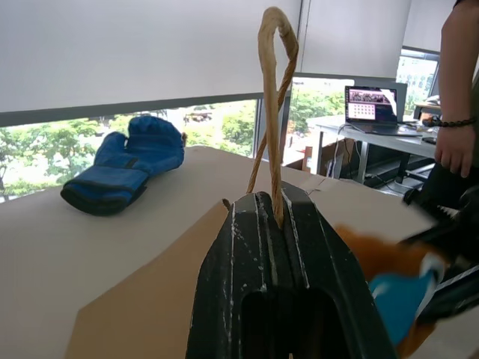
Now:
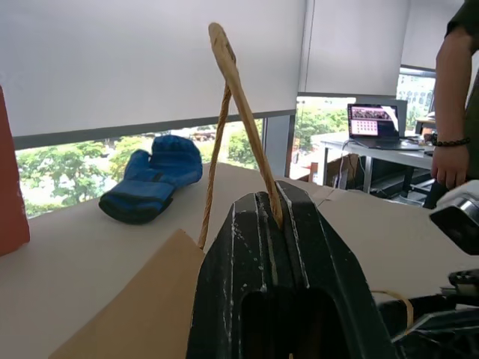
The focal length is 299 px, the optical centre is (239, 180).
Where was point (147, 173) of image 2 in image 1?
[121, 158]
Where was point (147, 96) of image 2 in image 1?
[127, 73]
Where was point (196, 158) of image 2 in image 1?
[177, 142]
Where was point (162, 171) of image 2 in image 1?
[138, 156]
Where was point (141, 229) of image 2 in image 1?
[109, 221]
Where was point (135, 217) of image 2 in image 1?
[103, 207]
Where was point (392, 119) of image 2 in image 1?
[391, 103]
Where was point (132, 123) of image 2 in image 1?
[111, 103]
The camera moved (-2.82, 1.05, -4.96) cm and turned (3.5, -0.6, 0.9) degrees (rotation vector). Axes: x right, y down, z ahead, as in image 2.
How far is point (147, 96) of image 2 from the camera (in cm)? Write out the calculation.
In image 1: (127, 73)
Lens distortion: small
Without the rotation = (127, 73) rotated by (-3.5, 0.6, -0.9) degrees = (131, 95)
Shift in x = 131 - 147 = -16 px
Pixels from centre = 131 - 239 = -108 px
Depth = (focal length × move right - pixels from centre × move ahead) / shift = (299 × (-2.82) - (-108) × (-4.96)) / (-16) = (-843.18 - 535.68) / (-16) = -1378.86 / (-16) = 86.2 cm
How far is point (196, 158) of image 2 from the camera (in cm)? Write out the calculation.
In image 1: (177, 142)
Lens distortion: small
Without the rotation = (177, 142) rotated by (-3.5, 0.6, -0.9) degrees = (180, 161)
Shift in x = 180 - 196 = -16 px
Pixels from centre = 180 - 239 = -59 px
Depth = (focal length × move right - pixels from centre × move ahead) / shift = (299 × (-2.82) - (-59) × (-4.96)) / (-16) = (-843.18 - 292.64) / (-16) = -1135.82 / (-16) = 71.0 cm
